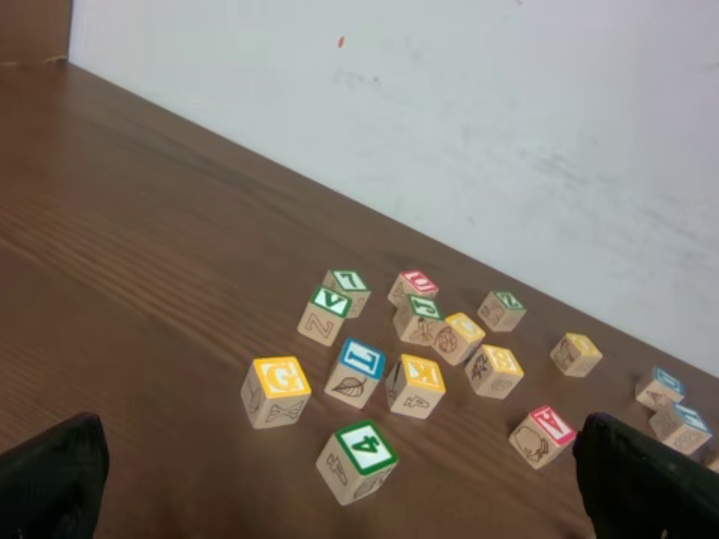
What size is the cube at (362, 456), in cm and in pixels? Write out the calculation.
Physical size ~ 4.1 cm
Edge pixels: (326, 479), (387, 442)
Size in the image = sqrt((387 - 326)**2 + (479 - 442)**2) = 71 px
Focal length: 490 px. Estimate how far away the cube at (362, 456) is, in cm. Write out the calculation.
Depth = focal length * physical size / size in the image = 490 * 4.1 / 71 = 28.3 cm
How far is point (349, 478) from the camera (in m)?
0.264
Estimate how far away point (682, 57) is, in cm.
48.1
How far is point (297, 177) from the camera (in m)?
0.622
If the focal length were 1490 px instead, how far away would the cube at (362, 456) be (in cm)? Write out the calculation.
Depth = focal length * physical size / size in the image = 1490 * 4.1 / 71 = 86.0 cm
